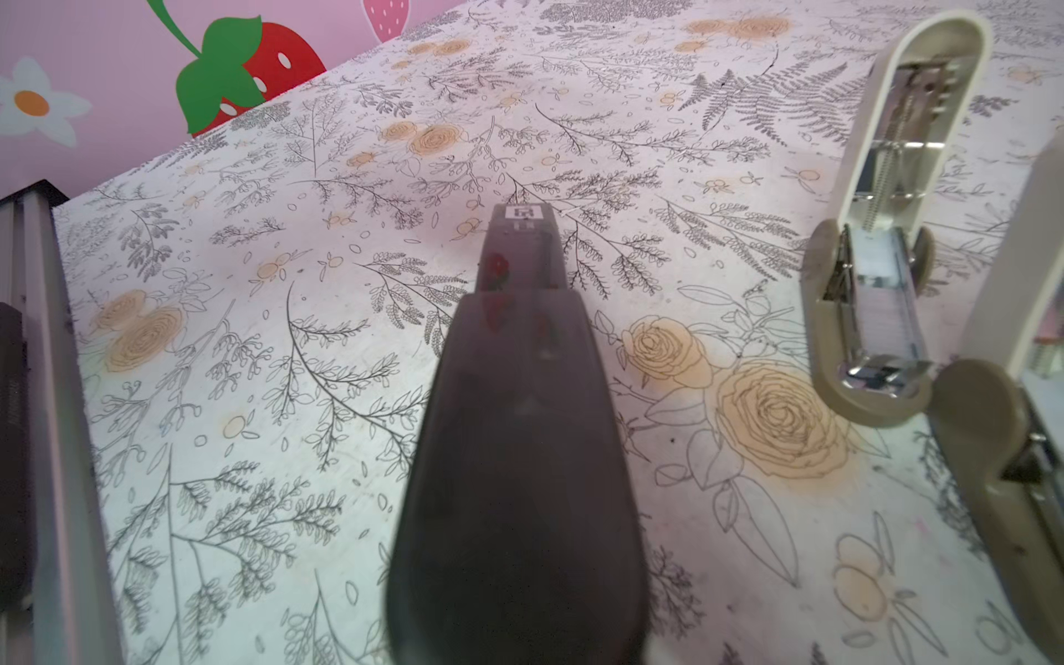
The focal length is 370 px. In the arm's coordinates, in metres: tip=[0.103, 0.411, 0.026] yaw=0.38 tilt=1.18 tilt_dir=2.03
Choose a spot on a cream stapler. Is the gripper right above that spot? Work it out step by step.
Cream stapler: pixel (870, 252)
Going straight down, the gripper lands at: (532, 551)
Gap right in the image ≈ 0.118 m
Gap up in the image ≈ 0.072 m
Image right, in the arm's axes = (cos(yaw), sin(yaw)) = (cos(0.38), sin(0.38)) = (0.929, 0.371)
Image up, in the arm's axes = (-sin(yaw), cos(yaw)) = (-0.371, 0.929)
Move = gap right × image right + gap up × image up = 0.118 × (0.929, 0.371) + 0.072 × (-0.371, 0.929) = (0.083, 0.111) m
New position = tip + move = (0.103, 0.411) + (0.083, 0.111) = (0.186, 0.522) m
Length of the move = √(0.083² + 0.111²) = 0.139 m
Lined up (within 0.02 m)? 0.139 ≥ 0.02, so no
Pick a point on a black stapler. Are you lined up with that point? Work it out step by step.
Black stapler: pixel (518, 571)
Going straight down, the gripper lands at: (532, 551)
Gap right in the image ≈ 0.009 m (measured parallel to the ground, though from here the point appears left of the landing spot)
Gap up in the image ≈ -0.015 m
Image right, in the arm's axes = (cos(yaw), sin(yaw)) = (cos(0.38), sin(0.38)) = (0.929, 0.371)
Image up, in the arm's axes = (-sin(yaw), cos(yaw)) = (-0.371, 0.929)
Move = gap right × image right + gap up × image up = 0.009 × (0.929, 0.371) + (-0.015) × (-0.371, 0.929) = (0.014, -0.011) m
New position = tip + move = (0.103, 0.411) + (0.014, -0.011) = (0.117, 0.400) m
Length of the move = √(0.014² + (-0.011)²) = 0.018 m
Lined up (within 0.02 m)? 0.018 < 0.02, so yes
